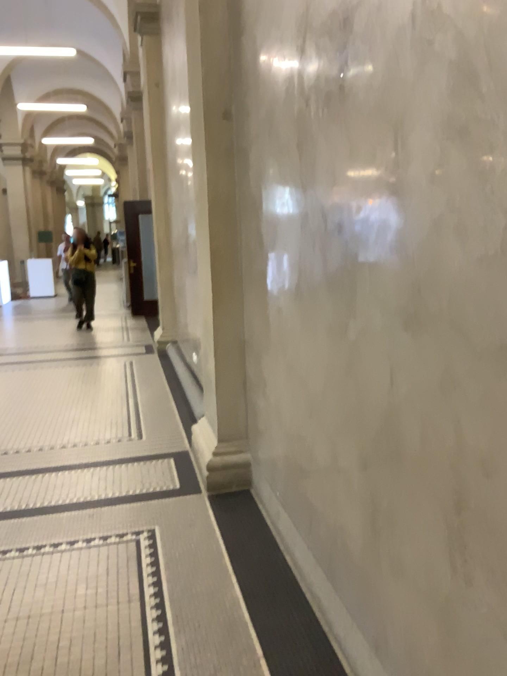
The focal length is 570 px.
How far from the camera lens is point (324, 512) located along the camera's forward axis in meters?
2.13

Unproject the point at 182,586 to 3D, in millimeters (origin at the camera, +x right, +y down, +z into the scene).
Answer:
(-317, 1097, 2488)

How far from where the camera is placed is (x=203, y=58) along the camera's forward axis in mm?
3273

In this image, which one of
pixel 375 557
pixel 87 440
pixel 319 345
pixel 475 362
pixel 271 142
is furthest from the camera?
pixel 87 440

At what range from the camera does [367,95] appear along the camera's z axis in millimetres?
1528

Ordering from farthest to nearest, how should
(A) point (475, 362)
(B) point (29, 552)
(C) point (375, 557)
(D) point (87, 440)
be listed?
1. (D) point (87, 440)
2. (B) point (29, 552)
3. (C) point (375, 557)
4. (A) point (475, 362)

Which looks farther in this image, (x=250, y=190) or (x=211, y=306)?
(x=211, y=306)

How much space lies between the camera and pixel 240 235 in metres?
3.14

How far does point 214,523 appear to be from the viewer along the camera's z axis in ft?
9.92

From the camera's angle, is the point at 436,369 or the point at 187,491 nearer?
the point at 436,369

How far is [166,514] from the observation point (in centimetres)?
313

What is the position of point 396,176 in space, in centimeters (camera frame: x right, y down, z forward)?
(35, -40, 141)

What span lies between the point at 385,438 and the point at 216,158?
221 centimetres

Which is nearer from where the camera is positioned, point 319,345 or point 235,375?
point 319,345

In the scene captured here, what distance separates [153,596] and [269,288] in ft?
4.76

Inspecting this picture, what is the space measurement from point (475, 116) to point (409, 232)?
1.09ft

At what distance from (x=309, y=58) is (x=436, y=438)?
1.36 meters

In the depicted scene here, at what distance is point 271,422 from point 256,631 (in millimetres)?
945

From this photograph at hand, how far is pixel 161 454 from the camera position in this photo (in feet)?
13.1

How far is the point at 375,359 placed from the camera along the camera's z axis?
5.28 ft

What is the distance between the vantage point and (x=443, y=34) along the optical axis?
1.17m

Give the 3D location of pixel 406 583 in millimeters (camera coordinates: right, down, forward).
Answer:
(405, 658, 1509)

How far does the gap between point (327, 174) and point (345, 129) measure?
0.66 ft
